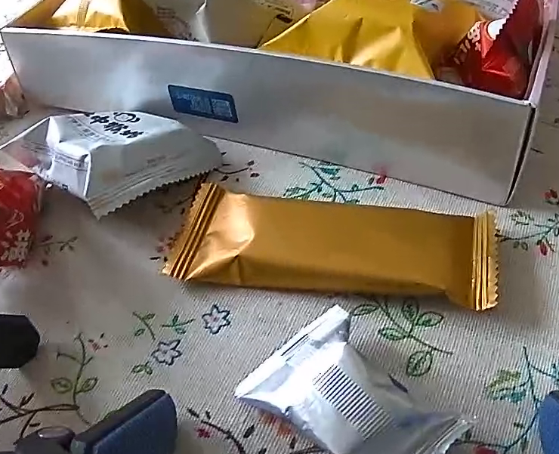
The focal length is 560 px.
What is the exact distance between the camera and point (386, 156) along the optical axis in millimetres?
200

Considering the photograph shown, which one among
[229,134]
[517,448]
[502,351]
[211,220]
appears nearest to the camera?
[517,448]

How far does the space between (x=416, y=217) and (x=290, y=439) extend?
3.25 inches

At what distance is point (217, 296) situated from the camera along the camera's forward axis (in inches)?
6.97

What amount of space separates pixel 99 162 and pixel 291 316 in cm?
8.4

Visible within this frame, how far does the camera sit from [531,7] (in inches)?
7.42

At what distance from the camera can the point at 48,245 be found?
20.1 centimetres

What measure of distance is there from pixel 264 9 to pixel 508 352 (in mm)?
164

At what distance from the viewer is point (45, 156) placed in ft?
0.687

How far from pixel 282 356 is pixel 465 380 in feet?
0.171

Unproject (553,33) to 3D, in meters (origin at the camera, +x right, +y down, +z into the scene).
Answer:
(0.105, -0.079, 0.195)

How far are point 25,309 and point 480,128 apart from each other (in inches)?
6.54

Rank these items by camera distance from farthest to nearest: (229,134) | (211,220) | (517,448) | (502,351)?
(229,134), (211,220), (502,351), (517,448)

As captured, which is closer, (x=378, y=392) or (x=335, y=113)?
(x=378, y=392)

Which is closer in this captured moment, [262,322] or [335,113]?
[262,322]

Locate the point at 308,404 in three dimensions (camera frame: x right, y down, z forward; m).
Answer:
(0.007, 0.044, 0.134)

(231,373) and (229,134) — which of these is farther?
(229,134)

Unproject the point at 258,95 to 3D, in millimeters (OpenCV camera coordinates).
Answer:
(-8, -49, 205)

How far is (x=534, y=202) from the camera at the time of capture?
0.630 ft

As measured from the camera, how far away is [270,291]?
17.6 cm

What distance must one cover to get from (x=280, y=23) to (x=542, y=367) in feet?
0.555

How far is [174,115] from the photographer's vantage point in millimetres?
232

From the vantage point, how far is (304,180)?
0.686 feet
